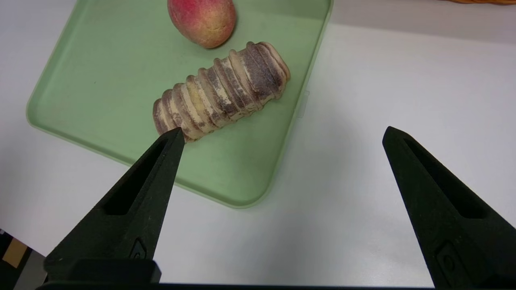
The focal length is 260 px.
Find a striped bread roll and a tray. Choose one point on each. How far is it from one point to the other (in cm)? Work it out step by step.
Striped bread roll: pixel (221, 90), depth ≈ 25.7 cm
Tray: pixel (101, 81), depth ≈ 35.8 cm
Difference in the image plane ≈ 18.5 cm
Depth difference = 35.8 - 25.7 = 10.1 cm
Distance = √(difference in the image plane² + depth difference²) = √(18.5² + 10.1²) = 21.1 cm
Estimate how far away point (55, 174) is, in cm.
34.5
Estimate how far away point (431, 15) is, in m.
0.263
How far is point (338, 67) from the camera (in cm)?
27.6
